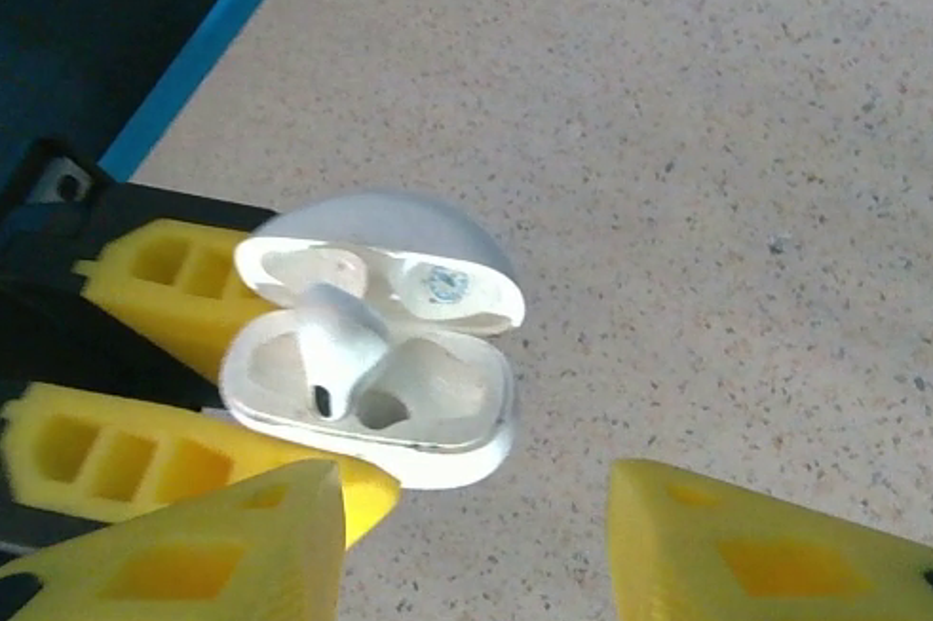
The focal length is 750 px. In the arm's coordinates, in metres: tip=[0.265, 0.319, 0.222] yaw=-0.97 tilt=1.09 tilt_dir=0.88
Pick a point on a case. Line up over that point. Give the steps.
Case: pixel (422, 426)
Where the gripper would land: (772, 612)
Gap right in the picture ≈ -0.013 m
Gap up in the picture ≈ 0.014 m
Picture right, in the arm's axes = (cos(yaw), sin(yaw)) = (cos(-0.97), sin(-0.97)) = (0.565, -0.825)
Picture up, in the arm's axes = (-sin(yaw), cos(yaw)) = (0.825, 0.565)
Move = gap right * picture right + gap up * picture up = -0.013 * (0.565, -0.825) + 0.014 * (0.825, 0.565) = (0.004, 0.019) m
New position = tip + move = (0.265, 0.319) + (0.004, 0.019) = (0.269, 0.338) m
Distance to move = sqrt(0.004^2 + 0.019^2) = 0.019 m
Lined up before the move (within 0.02 m)? 0.019 < 0.02, so yes
